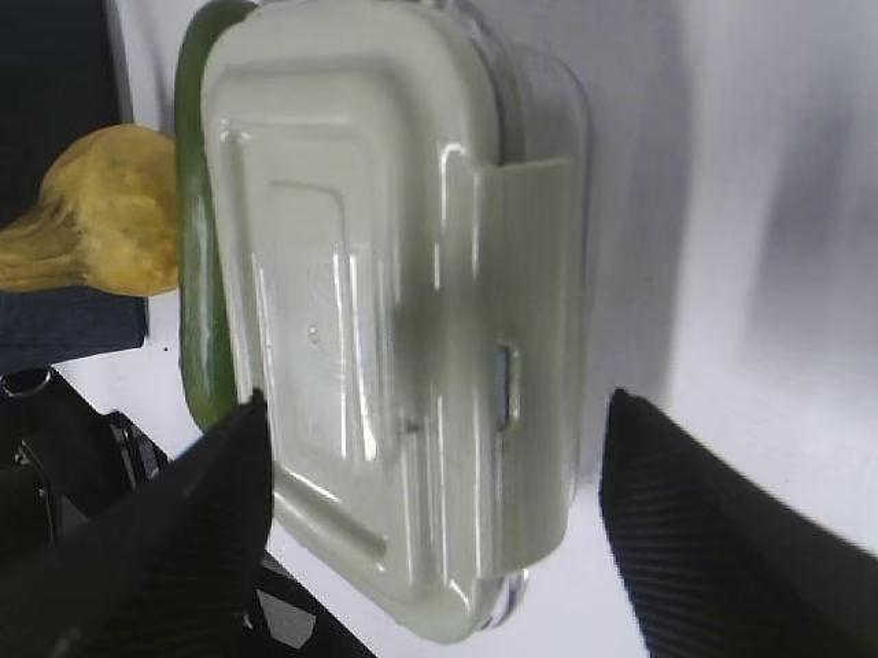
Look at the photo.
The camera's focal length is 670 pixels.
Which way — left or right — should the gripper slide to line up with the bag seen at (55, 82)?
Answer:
left
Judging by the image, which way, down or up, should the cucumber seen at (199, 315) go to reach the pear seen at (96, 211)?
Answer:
up
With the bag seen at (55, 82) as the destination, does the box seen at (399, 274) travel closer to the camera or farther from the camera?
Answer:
farther
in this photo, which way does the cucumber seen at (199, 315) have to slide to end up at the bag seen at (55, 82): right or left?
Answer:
left
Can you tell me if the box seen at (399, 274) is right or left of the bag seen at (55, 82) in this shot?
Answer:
right
